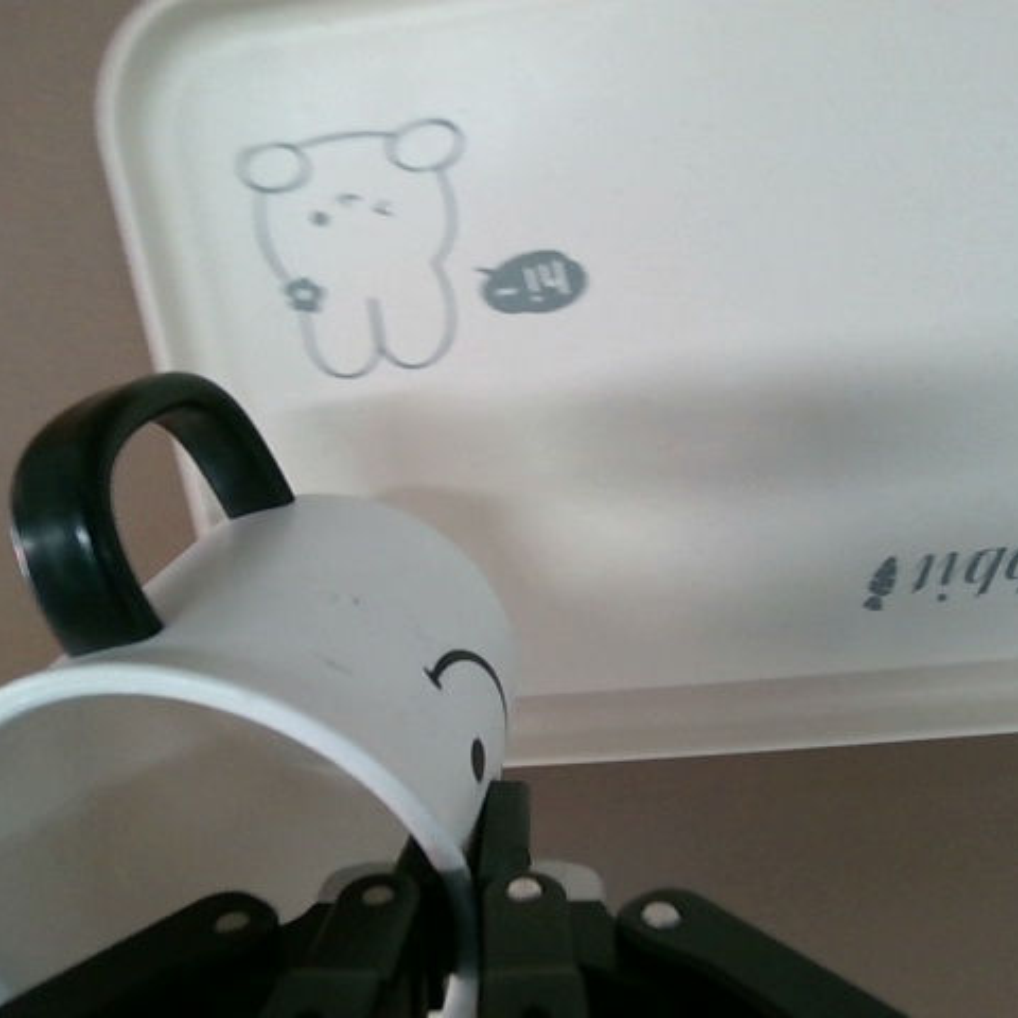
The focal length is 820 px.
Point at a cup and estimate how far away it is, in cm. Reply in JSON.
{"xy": [274, 711], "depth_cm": 11.2}
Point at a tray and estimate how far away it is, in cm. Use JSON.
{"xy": [768, 327], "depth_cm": 22.1}
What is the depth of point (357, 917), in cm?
11.2
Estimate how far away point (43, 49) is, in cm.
21.3
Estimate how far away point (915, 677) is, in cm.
24.7
